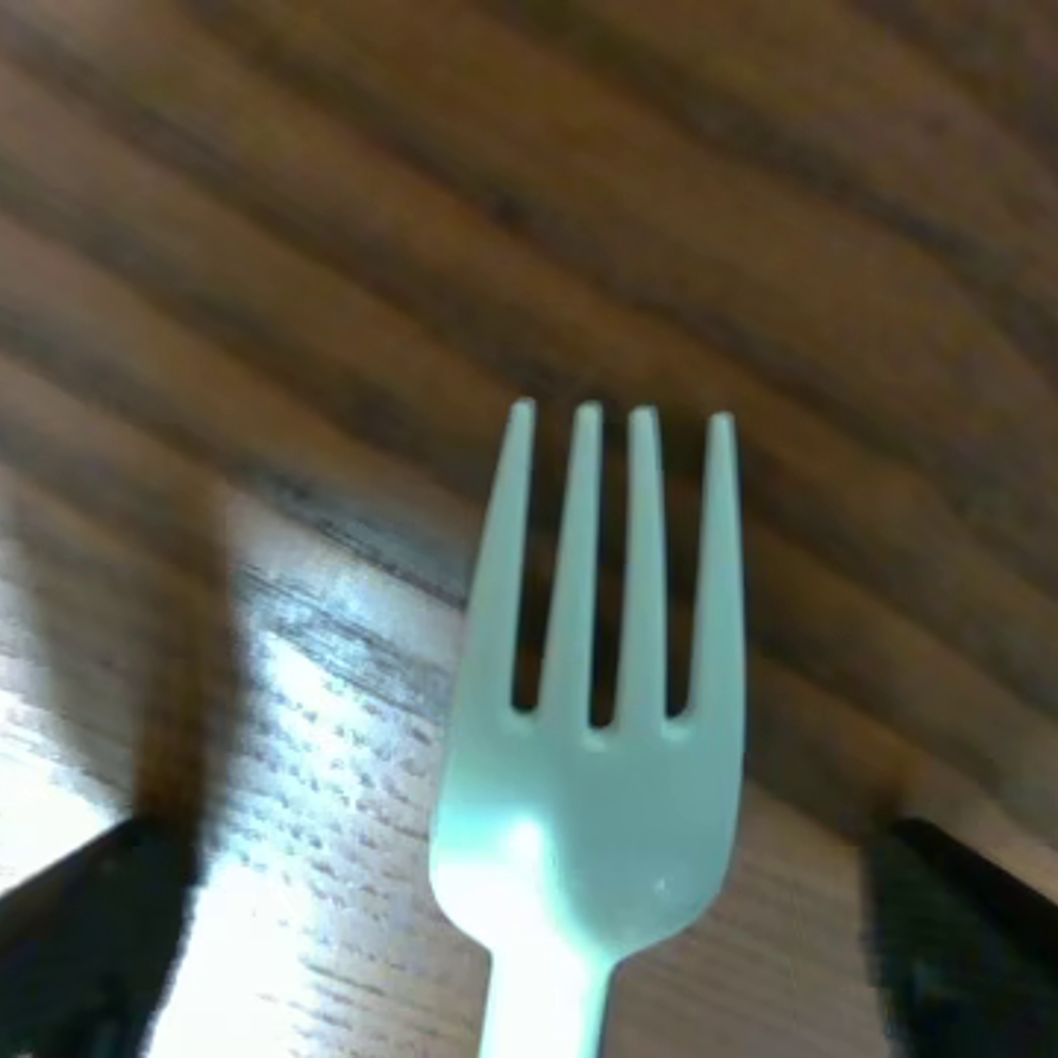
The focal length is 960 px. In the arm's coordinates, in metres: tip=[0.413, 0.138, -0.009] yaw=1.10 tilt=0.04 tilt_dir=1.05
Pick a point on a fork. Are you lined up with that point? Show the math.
Fork: at (589, 750)
Where the gripper would land: (505, 869)
Gap right in the picture ~ 0.007 m
Gap up in the picture ~ 0.022 m
Picture right, in the arm's axes = (cos(yaw), sin(yaw)) = (cos(1.10), sin(1.10)) = (0.454, 0.891)
Picture up, in the arm's axes = (-sin(yaw), cos(yaw)) = (-0.891, 0.454)
Move = gap right * picture right + gap up * picture up = 0.007 * (0.454, 0.891) + 0.022 * (-0.891, 0.454) = (-0.016, 0.016) m
Target = tip + move = (0.413, 0.138) + (-0.016, 0.016) = (0.397, 0.154) m
Length of the move = sqrt((-0.016)**2 + 0.016**2) = 0.023 m
Lined up (within 0.02 m)? 0.023 >= 0.02, so no
